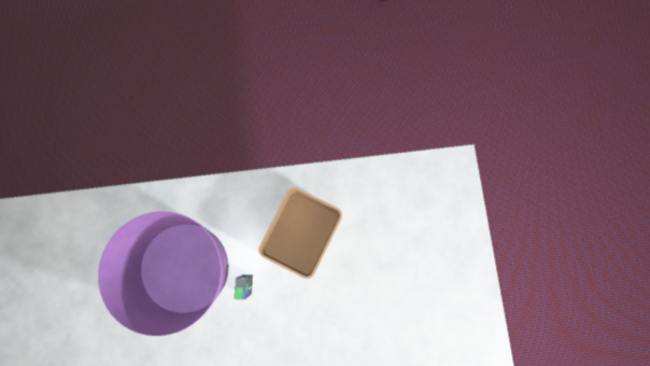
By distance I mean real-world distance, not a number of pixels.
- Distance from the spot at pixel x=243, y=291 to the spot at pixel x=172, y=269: 22.4 centimeters
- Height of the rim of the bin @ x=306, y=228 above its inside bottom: 8.1 centimeters
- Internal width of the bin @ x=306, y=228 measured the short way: 13.2 centimeters
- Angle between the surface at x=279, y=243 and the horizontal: 0°
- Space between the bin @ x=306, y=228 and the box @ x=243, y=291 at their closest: 5.5 centimeters
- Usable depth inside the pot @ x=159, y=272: 16.2 centimeters
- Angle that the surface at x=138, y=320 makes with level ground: 84°
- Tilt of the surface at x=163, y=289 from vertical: 90°
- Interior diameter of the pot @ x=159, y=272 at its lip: 25.4 centimeters
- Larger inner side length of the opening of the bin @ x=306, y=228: 17.0 centimeters
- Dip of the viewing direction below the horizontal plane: 80°
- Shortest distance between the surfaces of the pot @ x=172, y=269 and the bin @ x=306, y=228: 7.8 centimeters
